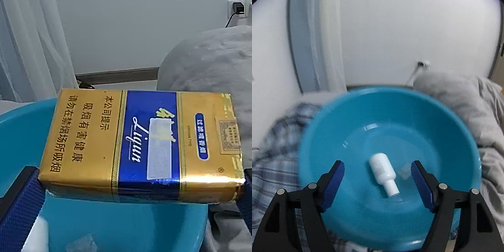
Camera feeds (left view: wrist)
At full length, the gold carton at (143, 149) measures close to 8.3 cm.
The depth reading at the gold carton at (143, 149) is 11.4 cm.
